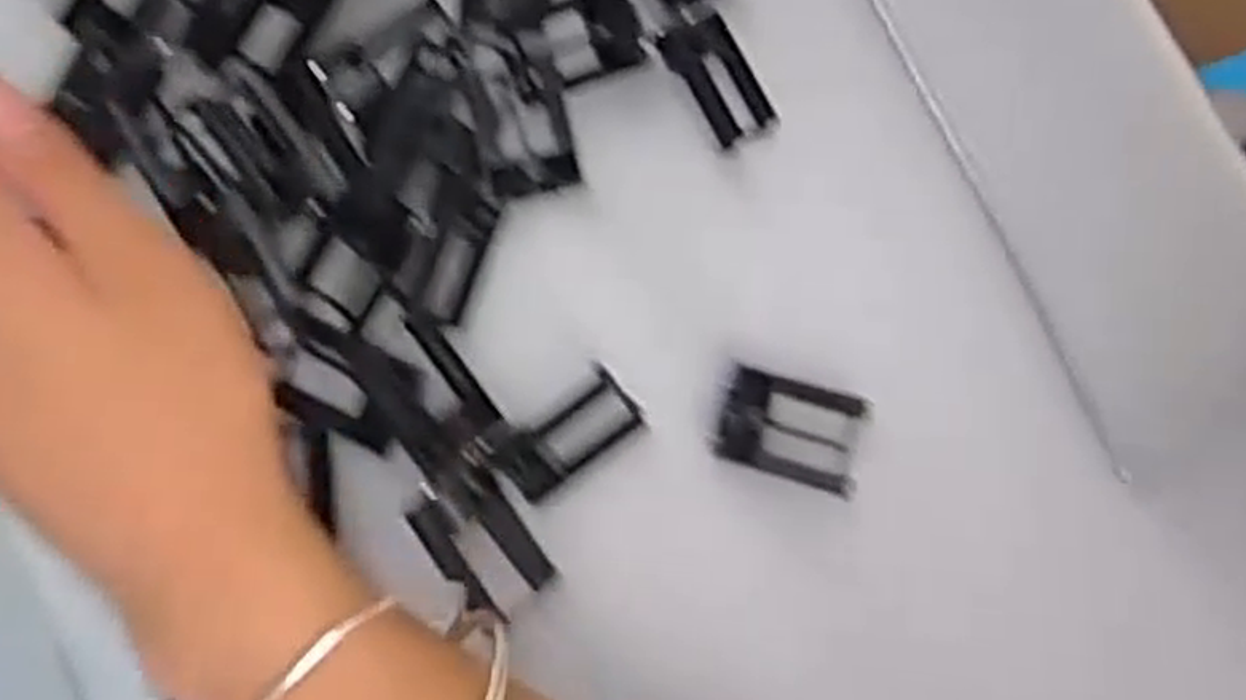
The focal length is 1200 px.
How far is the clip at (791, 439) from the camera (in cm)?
36.9
